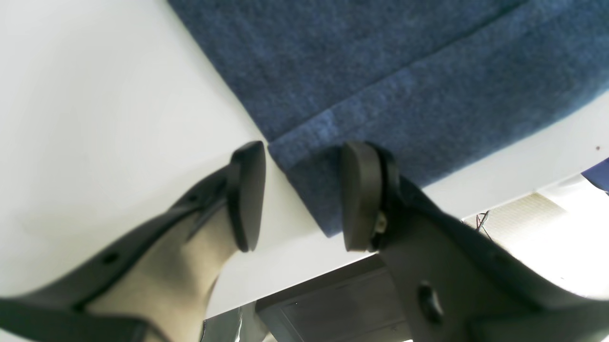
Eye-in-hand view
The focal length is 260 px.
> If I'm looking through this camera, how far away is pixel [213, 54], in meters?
~0.11 m
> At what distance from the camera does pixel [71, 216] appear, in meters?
~0.14 m
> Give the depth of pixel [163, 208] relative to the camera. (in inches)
~5 in
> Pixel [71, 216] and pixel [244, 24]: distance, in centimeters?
~14 cm
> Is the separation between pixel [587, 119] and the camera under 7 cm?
No
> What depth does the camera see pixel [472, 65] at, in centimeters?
~10 cm
